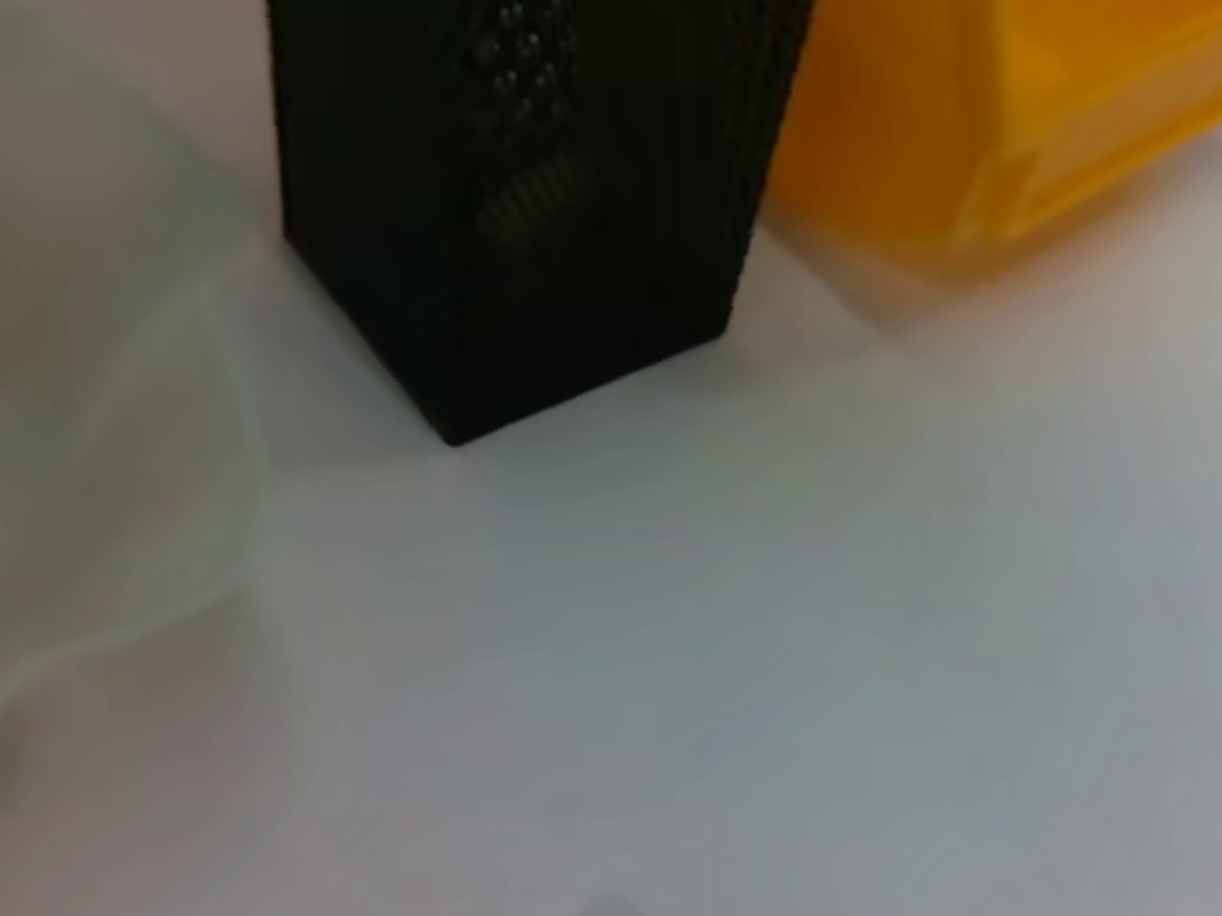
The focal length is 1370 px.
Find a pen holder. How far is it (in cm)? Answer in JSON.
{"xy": [543, 172], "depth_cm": 23.2}
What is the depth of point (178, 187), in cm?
25.2
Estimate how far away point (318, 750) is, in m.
0.23
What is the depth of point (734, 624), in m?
0.26
